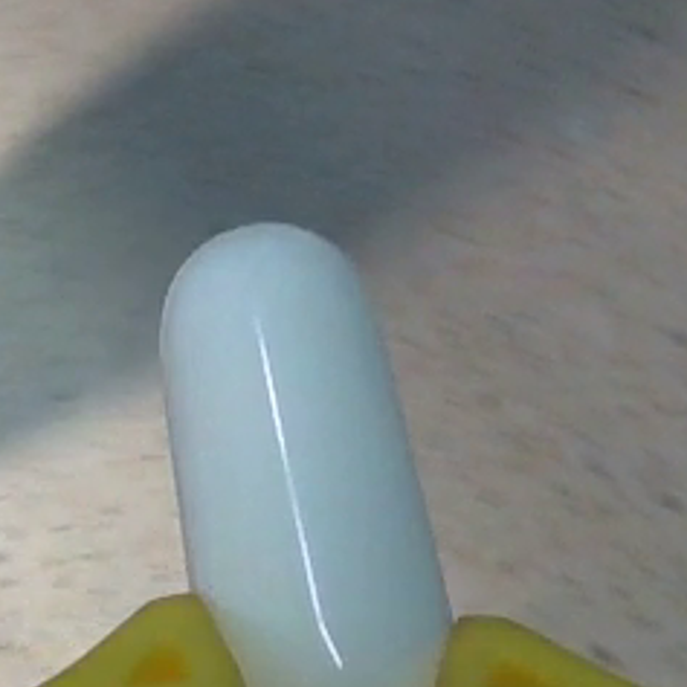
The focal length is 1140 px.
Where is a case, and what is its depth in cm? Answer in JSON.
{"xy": [300, 514], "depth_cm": 9.1}
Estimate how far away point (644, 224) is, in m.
0.286
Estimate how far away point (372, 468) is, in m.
0.095
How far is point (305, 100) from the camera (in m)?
0.367
